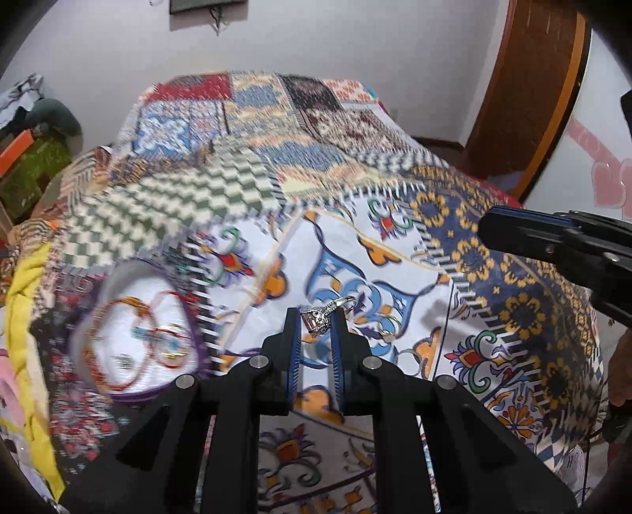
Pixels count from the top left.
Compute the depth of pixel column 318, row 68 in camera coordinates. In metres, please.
Depth: 1.133 metres.
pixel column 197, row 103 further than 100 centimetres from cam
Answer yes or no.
No.
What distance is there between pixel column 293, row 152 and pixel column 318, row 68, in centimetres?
127.6 centimetres or so.
